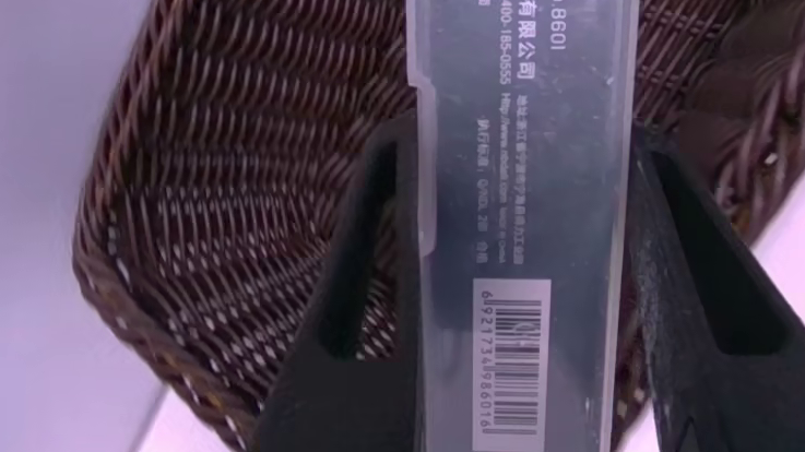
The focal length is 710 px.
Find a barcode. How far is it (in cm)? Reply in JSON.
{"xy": [510, 299], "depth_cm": 15.2}
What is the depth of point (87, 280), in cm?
25.3
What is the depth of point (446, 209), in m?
0.149
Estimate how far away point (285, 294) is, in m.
0.290
